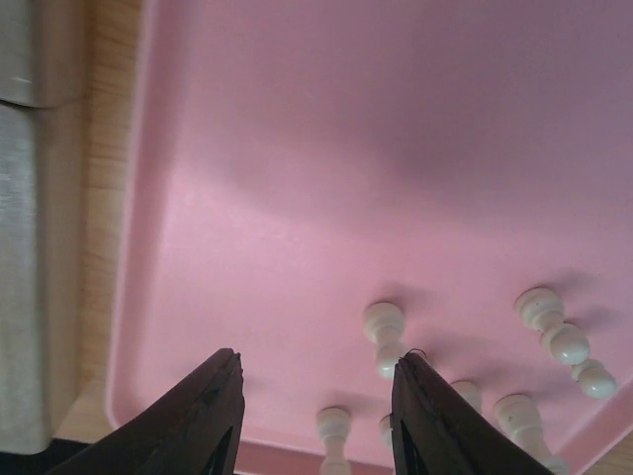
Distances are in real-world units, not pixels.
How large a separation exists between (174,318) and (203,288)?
0.062 ft

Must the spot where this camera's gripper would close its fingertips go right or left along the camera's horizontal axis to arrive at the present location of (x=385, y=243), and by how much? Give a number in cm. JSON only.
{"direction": "right", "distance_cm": 2.3}

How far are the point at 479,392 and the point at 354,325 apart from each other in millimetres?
67

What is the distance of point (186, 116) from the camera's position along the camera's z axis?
109mm

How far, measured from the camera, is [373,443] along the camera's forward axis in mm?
189

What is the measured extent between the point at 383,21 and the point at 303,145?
4.0 cm

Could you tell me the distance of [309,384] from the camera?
0.552 feet

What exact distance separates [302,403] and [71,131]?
138 millimetres

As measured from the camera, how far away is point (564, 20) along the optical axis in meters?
0.10

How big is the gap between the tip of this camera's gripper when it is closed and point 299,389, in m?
0.08

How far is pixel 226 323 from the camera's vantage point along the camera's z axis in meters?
0.15

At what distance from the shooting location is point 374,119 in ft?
0.37

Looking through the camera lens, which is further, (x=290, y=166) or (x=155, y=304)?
(x=155, y=304)

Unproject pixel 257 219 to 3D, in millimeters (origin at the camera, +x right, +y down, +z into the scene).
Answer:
(-20, -6, 128)

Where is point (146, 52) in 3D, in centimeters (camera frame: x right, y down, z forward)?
(-4.3, -4.6, 9.6)

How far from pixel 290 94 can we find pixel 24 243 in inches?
3.38

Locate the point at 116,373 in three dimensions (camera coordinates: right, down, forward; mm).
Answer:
(-79, 54, 151)

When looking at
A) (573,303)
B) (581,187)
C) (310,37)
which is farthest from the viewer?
(573,303)

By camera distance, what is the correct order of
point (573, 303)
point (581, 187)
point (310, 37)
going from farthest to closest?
point (573, 303) → point (581, 187) → point (310, 37)

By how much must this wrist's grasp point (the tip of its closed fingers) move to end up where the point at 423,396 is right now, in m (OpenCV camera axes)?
(0.019, -0.005, -0.025)

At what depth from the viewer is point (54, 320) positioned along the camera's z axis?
0.13 m

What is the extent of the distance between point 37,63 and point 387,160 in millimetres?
93

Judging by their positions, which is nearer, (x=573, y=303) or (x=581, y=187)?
(x=581, y=187)

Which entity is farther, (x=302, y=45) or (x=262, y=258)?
(x=262, y=258)

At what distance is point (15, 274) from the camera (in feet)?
0.37

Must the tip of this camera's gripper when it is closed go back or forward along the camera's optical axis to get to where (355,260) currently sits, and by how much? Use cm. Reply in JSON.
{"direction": "forward", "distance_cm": 4.2}

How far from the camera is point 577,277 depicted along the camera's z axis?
142 millimetres
